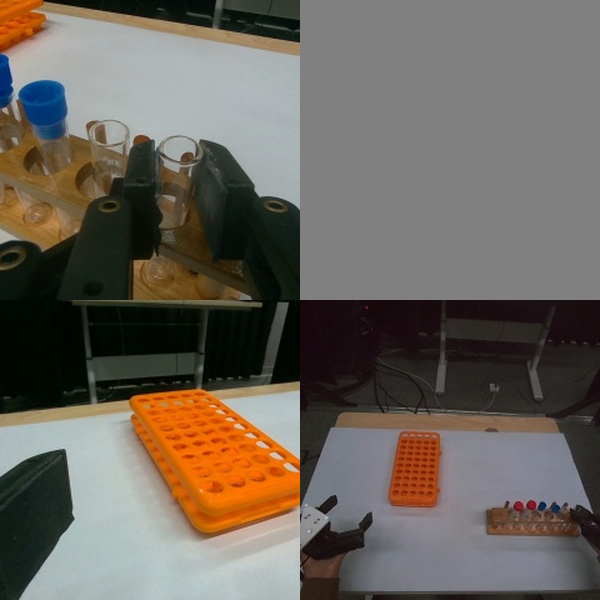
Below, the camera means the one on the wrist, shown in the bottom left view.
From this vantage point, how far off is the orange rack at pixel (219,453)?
Approx. 10.9 in
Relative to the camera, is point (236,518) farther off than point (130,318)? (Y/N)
N
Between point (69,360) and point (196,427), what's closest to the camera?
Point (196,427)
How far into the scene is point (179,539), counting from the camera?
Approx. 9.6 in
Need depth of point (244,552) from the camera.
Approx. 9.0 in
